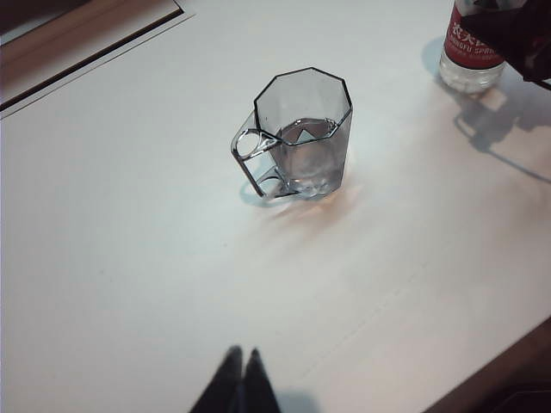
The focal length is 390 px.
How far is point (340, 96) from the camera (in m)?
0.325
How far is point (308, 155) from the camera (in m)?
0.314
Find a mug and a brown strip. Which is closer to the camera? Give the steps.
Mug: at (304, 129), depth ≈ 39.0 cm
Brown strip: at (77, 43), depth ≈ 56.6 cm
Compare the depths: 39.0 < 56.6
Closer: mug
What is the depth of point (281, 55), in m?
0.492
